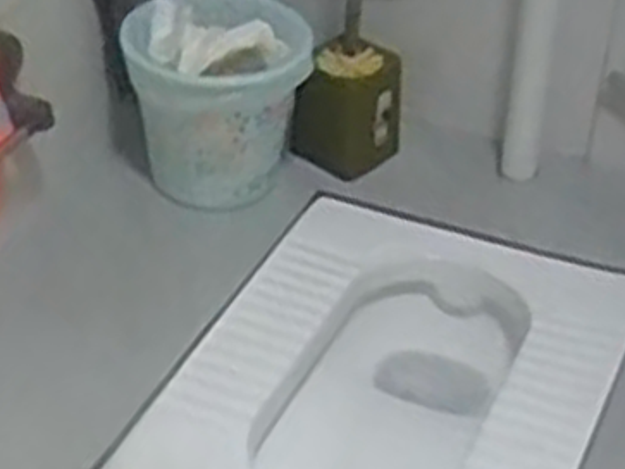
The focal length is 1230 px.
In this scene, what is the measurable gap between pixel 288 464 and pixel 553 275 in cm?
39.6

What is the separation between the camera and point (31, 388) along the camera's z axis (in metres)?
1.38

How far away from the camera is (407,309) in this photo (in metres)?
1.57

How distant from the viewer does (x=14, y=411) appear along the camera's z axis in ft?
4.43

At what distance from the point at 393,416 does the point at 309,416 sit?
102 mm

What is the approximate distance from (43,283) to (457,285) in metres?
0.51

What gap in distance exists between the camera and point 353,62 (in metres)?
1.67

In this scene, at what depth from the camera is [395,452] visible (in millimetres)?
1485

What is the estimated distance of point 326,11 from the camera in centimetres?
181.8

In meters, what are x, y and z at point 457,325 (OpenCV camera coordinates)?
(0.180, 0.115, 1.563)

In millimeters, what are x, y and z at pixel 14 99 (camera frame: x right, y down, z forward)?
(-337, -151, 1391)

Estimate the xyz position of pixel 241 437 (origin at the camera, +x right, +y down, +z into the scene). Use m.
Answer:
(-0.074, 0.212, 1.276)

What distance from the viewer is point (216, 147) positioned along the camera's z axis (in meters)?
1.53

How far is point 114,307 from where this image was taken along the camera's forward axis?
4.888 ft

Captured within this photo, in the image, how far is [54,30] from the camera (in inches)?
59.39

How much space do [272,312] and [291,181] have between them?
0.811ft
